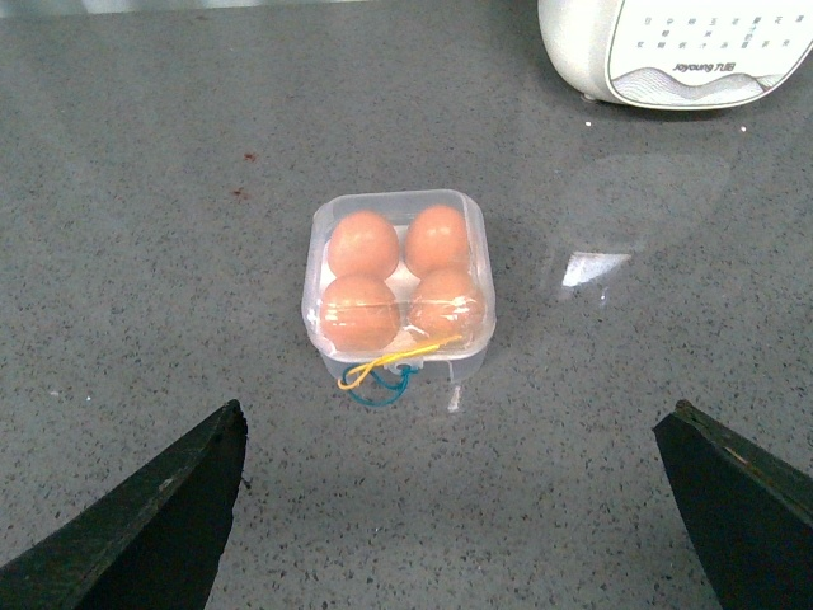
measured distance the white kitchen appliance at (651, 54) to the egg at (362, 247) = 285 mm
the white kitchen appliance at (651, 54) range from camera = 383 mm
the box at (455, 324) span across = 96 mm
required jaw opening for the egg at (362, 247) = 39 mm
